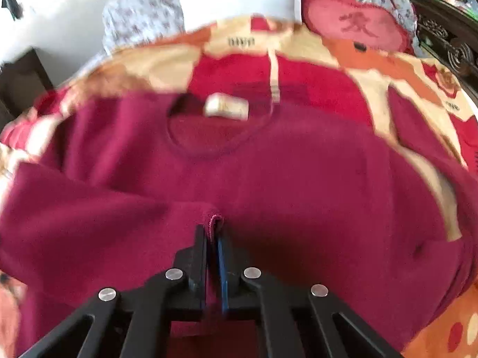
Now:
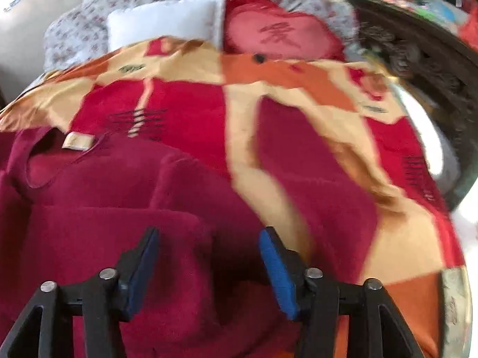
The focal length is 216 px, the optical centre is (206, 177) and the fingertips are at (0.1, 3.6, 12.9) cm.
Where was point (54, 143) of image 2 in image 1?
[186, 109]
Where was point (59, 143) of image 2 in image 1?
[195, 109]
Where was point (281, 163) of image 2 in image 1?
[426, 148]
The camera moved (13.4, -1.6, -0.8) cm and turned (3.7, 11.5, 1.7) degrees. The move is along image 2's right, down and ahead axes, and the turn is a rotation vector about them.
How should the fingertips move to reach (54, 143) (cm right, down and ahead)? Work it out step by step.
Match in image 1: (186, 109)
Lens distortion: too large to triangulate
Depth by eye ≈ 22.8 cm
Right of the camera ≈ -19.9 cm
Down from the camera ≈ -4.4 cm
Offset = (right, down, depth) - fingertips = (-19.9, -4.4, 22.8) - (0.1, 3.6, 12.9) = (-20.0, -8.0, 9.9) cm
Between the fingers? no
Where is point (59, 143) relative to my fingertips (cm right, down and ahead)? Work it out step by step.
Match in image 1: (195, 109)
Lens distortion: too large to triangulate
Depth by eye ≈ 23.1 cm
Right of the camera ≈ -19.2 cm
Down from the camera ≈ -4.4 cm
Offset = (right, down, depth) - fingertips = (-19.2, -4.4, 23.1) - (0.1, 3.6, 12.9) = (-19.3, -8.0, 10.2) cm
Between the fingers? no
